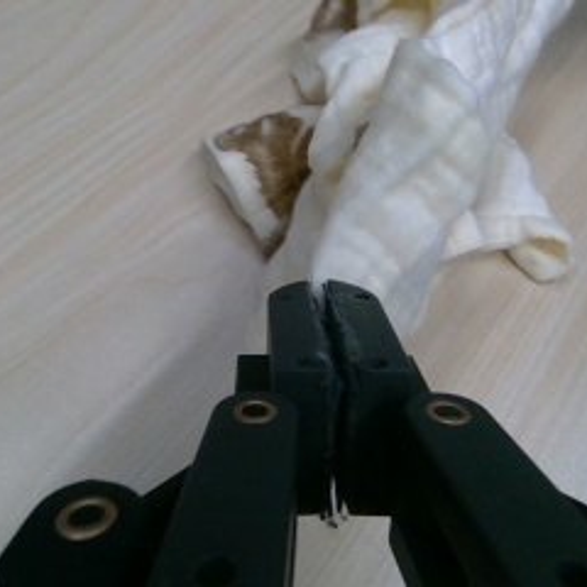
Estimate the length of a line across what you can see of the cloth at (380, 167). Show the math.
Actual size ≈ 11.6 cm
Opposite edges: (209, 167), (529, 167)
Apparent size = 529 - 209 = 320 px
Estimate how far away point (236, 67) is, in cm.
22.3
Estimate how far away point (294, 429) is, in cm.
6.8
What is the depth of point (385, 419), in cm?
7.8
